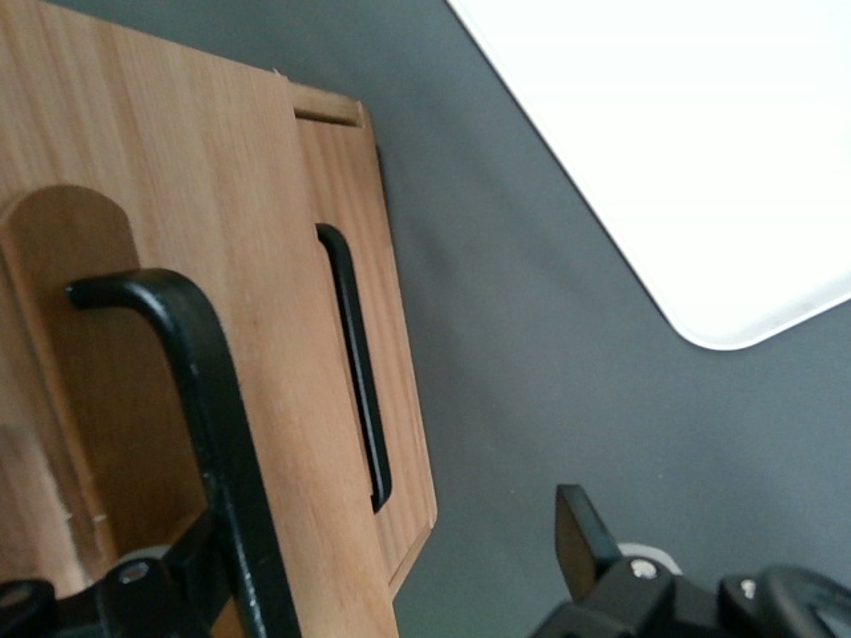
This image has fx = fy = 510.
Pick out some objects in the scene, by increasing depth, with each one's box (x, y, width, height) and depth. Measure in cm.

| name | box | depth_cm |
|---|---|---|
| wooden cabinet | [0, 0, 436, 638] | 18.6 |
| white board | [448, 0, 403, 350] | 30.0 |

